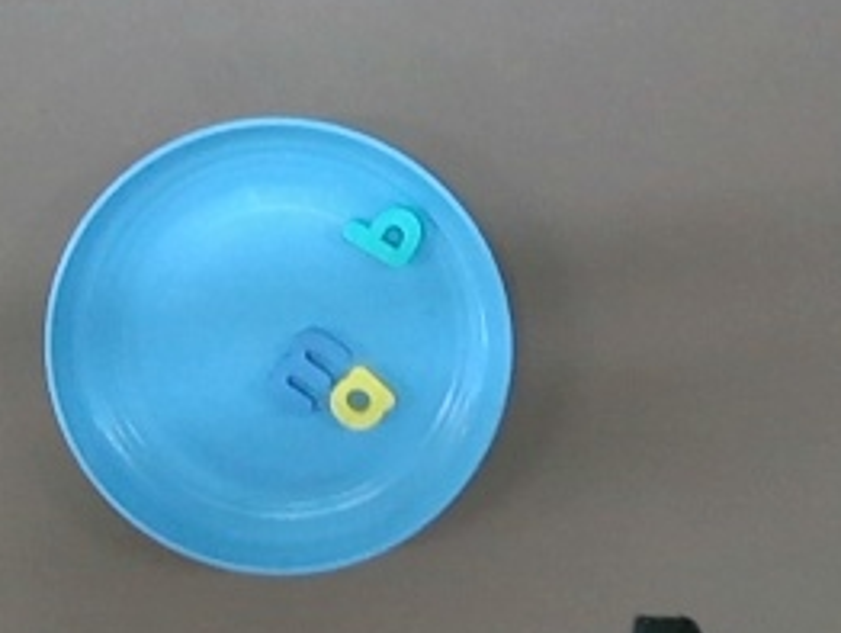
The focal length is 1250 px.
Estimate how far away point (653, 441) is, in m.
0.557
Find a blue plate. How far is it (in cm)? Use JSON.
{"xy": [268, 258], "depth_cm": 54.2}
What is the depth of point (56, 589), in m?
0.562
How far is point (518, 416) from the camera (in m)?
0.555
